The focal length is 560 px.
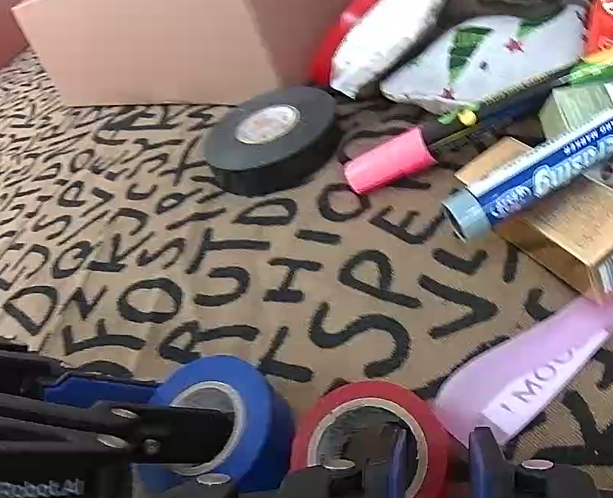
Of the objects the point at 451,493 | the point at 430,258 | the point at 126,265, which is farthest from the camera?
the point at 126,265

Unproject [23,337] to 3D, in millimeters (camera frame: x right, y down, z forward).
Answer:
(-162, 44, 293)

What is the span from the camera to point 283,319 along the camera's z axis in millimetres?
237

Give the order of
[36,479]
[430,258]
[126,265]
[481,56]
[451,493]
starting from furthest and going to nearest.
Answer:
[126,265] > [481,56] > [430,258] > [451,493] > [36,479]

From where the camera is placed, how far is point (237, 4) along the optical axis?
0.32 m

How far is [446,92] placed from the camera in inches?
10.59

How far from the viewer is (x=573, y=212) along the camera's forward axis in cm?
18.5

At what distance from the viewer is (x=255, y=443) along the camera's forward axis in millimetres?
175

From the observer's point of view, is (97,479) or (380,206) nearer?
(97,479)

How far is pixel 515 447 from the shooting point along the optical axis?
161 millimetres

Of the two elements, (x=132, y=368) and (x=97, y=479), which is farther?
(x=132, y=368)

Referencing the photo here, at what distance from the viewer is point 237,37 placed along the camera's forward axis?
0.34 meters

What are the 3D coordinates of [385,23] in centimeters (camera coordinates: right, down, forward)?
(3.5, -11.2, 26.8)

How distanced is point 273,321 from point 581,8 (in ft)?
0.72

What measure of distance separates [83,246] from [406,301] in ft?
0.69

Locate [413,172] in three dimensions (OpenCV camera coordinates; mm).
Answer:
(51, -38, 274)

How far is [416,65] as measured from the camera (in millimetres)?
277

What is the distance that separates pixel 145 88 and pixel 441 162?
269 mm

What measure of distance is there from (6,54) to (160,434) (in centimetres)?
95.3

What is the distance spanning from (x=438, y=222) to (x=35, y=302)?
0.762 ft

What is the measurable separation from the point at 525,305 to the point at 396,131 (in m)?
0.14

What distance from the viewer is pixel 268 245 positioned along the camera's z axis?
27.4cm

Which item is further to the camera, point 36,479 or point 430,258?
point 430,258
